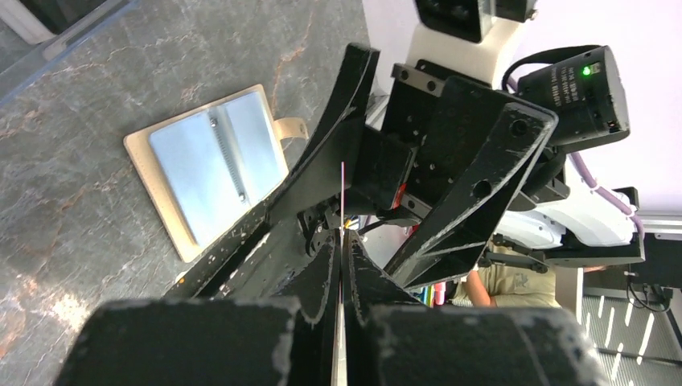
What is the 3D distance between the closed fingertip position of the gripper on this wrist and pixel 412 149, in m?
0.093

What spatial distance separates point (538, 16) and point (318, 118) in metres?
0.387

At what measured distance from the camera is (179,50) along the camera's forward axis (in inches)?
10.58

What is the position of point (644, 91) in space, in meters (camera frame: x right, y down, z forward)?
(0.467, -0.162, 0.541)

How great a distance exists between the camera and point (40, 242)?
0.190 m

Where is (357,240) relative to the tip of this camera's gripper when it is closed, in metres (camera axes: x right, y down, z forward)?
(0.006, -0.001, -0.021)

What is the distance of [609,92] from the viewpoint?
206 mm

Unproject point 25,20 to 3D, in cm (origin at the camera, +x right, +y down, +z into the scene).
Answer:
(-16.8, -9.1, 18.1)

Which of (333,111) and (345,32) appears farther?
(345,32)

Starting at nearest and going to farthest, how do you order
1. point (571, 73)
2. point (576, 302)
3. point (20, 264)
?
point (20, 264) → point (571, 73) → point (576, 302)

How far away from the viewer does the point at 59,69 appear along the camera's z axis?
0.647 ft

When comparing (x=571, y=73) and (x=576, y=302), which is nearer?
(x=571, y=73)

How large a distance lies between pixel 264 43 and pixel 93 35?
174 mm

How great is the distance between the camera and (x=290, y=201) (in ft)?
0.702

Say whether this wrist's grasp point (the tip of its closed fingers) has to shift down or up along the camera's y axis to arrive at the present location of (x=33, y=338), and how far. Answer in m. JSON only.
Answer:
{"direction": "down", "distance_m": 0.060}

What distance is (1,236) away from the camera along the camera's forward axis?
0.575ft

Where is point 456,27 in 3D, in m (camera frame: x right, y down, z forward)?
(0.058, -0.089, 0.184)

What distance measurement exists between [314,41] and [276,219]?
320mm

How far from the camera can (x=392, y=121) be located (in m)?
0.233

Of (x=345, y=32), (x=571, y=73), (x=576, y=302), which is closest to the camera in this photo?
(x=571, y=73)

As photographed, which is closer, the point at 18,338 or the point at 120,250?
the point at 18,338

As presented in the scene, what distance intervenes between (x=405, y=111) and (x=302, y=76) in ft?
0.787

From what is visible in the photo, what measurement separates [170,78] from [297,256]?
0.768ft

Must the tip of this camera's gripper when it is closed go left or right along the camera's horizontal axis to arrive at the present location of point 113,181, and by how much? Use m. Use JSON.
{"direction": "left", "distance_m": 0.149}

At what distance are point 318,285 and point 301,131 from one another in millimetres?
297

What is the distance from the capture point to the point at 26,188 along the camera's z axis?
0.604 feet

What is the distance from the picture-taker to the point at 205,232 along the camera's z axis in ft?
0.935
